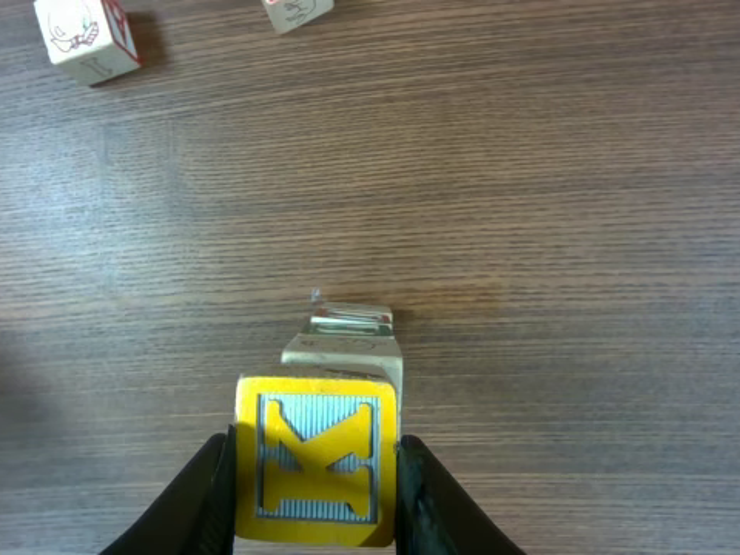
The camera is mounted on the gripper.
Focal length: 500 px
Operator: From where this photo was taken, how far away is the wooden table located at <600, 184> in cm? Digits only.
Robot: 24.3
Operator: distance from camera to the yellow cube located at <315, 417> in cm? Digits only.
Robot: 8.8
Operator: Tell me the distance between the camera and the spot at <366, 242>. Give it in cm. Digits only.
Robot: 24.2
